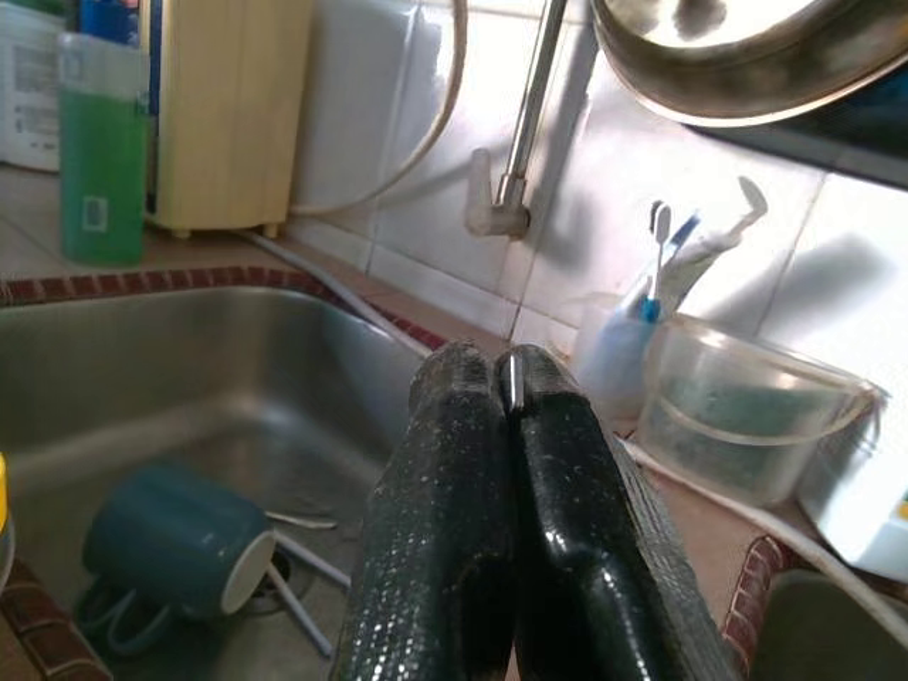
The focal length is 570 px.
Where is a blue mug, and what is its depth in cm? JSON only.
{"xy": [175, 546], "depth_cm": 36.1}
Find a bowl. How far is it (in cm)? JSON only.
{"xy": [739, 414], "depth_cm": 33.7}
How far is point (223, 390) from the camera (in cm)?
56.4
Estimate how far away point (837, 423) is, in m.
0.332
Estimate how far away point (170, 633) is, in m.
0.369
